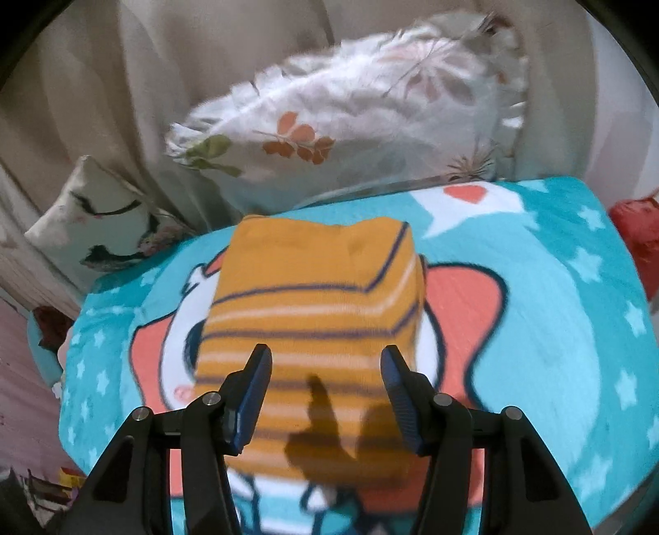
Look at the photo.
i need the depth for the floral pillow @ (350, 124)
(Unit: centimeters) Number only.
23.9
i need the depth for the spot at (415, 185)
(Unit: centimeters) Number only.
31.4
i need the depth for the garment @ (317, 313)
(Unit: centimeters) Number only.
19.6
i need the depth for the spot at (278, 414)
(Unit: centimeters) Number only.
17.1
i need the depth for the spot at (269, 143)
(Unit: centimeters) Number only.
26.1
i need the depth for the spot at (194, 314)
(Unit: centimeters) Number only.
31.1
